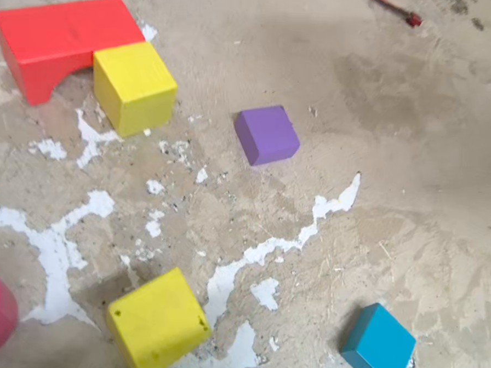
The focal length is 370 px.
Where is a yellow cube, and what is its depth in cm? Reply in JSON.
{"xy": [155, 319], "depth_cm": 13.9}
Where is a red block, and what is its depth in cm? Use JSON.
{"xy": [50, 36], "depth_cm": 17.1}
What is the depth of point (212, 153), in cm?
21.5
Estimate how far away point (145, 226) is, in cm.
18.3
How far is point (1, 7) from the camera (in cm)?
20.1
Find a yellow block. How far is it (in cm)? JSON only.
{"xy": [133, 80], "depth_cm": 17.9}
